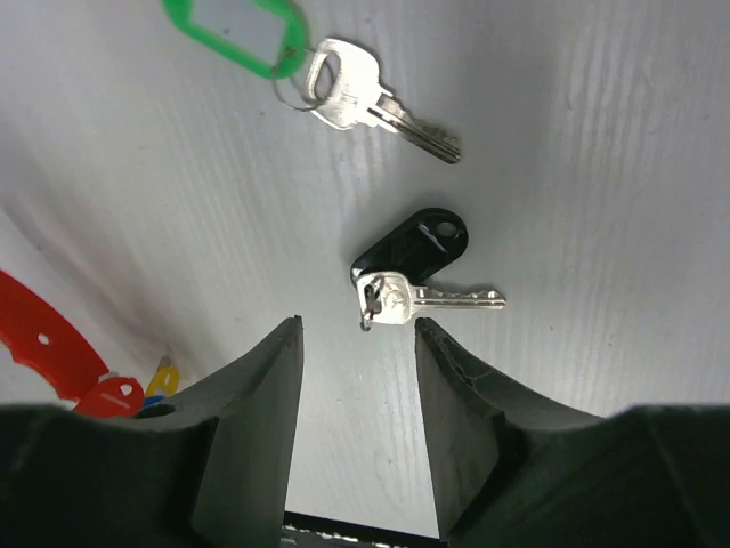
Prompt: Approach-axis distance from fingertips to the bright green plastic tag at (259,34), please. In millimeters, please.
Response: 58

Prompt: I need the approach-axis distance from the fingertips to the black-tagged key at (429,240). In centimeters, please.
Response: 2.3

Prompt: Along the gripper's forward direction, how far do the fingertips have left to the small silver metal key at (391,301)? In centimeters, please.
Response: 1.8

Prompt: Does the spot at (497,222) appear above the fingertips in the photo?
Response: Yes

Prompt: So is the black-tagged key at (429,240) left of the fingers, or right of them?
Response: right

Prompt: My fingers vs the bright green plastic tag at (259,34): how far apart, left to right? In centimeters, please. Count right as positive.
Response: -2.9

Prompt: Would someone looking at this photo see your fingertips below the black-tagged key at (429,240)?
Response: Yes

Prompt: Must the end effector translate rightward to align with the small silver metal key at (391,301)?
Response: Yes

